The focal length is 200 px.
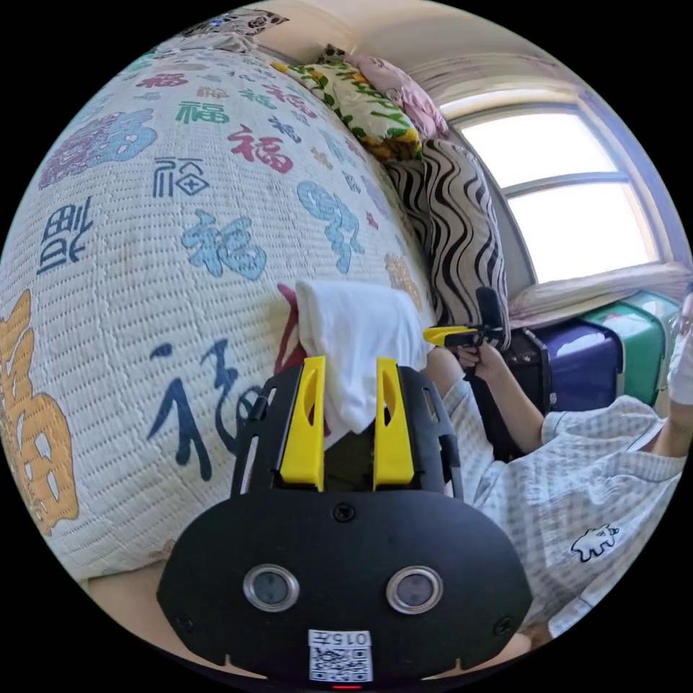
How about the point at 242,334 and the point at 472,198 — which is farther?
the point at 472,198

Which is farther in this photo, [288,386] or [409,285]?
[409,285]

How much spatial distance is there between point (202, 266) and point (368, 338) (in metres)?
0.16

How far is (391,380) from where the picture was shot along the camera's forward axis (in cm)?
9.9

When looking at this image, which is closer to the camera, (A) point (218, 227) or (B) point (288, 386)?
(B) point (288, 386)

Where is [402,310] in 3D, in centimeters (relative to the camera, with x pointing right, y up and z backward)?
(6.7, 5.5, -25.1)

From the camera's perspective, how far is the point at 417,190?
68.6 centimetres

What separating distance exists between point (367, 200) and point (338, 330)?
39.5cm

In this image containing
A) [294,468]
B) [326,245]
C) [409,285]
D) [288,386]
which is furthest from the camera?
[409,285]

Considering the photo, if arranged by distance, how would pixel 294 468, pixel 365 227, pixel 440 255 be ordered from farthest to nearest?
pixel 440 255 → pixel 365 227 → pixel 294 468

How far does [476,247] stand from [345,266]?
533 mm

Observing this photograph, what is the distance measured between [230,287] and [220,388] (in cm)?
7.8

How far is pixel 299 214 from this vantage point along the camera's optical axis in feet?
0.69

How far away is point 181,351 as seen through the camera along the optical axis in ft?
0.35

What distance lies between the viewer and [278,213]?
186 mm

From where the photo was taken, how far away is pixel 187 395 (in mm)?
104

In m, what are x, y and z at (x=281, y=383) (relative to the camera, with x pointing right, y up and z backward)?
(-0.034, -0.015, -0.097)

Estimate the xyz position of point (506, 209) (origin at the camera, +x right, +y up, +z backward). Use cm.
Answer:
(83.8, 76.6, -72.0)

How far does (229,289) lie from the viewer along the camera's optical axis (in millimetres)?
139

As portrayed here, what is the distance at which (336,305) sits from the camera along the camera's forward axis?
0.18 meters

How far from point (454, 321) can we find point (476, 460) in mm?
410

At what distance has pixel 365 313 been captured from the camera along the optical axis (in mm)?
201

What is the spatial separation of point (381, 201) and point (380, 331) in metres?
0.48
